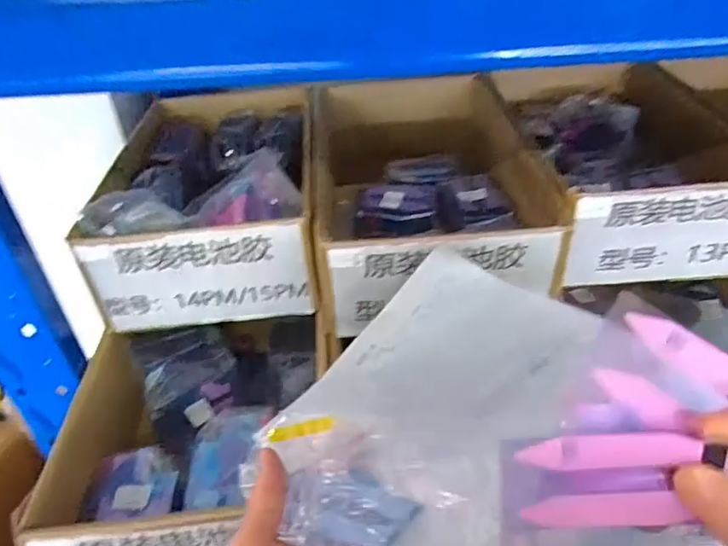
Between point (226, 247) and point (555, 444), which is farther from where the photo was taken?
point (226, 247)

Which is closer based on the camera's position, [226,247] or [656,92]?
[226,247]

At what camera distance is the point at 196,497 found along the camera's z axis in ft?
1.525

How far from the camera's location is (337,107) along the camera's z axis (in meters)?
0.741

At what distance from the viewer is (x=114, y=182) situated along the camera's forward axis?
58.8cm

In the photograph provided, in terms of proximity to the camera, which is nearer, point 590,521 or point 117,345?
point 590,521

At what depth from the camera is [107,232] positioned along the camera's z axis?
0.494 metres

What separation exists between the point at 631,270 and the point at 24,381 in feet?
1.921

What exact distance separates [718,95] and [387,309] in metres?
0.553

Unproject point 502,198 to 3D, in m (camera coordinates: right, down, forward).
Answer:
(0.151, -0.082, 0.599)

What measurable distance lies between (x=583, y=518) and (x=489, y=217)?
0.386m

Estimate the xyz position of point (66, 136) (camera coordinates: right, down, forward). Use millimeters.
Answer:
(-384, -177, 707)

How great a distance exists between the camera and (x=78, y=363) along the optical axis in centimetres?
50.5

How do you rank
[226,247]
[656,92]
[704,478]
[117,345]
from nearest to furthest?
1. [704,478]
2. [226,247]
3. [117,345]
4. [656,92]

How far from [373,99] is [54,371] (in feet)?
1.659

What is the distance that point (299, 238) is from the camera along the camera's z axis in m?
0.493

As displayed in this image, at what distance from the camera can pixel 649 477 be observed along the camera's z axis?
232 millimetres

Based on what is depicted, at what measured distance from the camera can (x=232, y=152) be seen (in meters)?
0.692

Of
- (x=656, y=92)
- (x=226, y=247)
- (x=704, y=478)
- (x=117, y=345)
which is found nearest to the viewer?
(x=704, y=478)

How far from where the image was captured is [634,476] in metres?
0.233

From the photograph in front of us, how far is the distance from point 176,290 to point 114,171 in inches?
7.11

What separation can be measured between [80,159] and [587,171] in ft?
2.126

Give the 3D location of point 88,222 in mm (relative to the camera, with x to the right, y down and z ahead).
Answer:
(-248, -46, 492)
